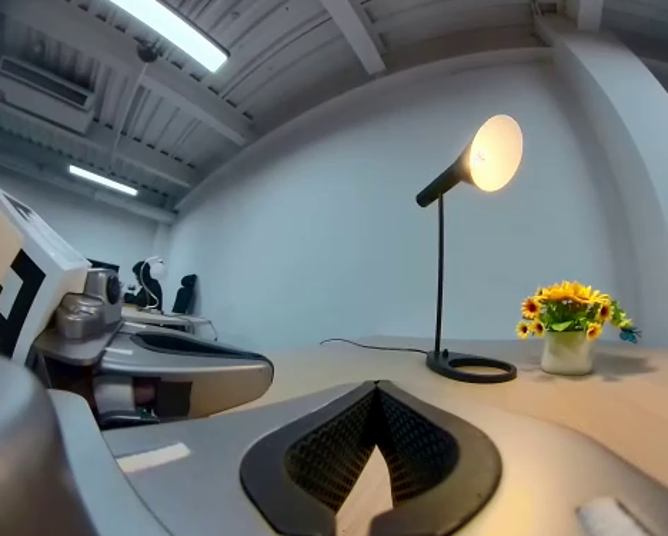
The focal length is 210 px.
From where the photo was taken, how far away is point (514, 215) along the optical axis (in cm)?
79.1

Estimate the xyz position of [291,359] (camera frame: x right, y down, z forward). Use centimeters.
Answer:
(-10.7, 22.0, 50.4)

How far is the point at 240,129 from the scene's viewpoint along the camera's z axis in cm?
254.4

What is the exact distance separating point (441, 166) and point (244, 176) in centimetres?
230.1

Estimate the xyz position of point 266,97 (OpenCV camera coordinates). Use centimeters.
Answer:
(-89.1, -204.1, 225.7)

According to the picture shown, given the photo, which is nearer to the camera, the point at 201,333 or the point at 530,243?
the point at 530,243

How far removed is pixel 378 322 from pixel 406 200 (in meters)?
0.710

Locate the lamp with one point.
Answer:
(438,289)

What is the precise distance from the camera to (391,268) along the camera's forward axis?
1.140m

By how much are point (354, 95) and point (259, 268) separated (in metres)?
1.748

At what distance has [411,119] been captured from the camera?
128.2 centimetres

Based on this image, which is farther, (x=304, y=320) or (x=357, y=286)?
(x=304, y=320)

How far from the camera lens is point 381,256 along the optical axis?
3.920 feet

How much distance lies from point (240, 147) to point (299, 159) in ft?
5.017

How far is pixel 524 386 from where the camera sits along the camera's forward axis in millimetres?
215

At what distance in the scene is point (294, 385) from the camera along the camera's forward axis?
0.324m

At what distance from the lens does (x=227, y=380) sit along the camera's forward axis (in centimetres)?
10.6

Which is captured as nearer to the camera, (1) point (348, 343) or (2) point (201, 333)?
(1) point (348, 343)
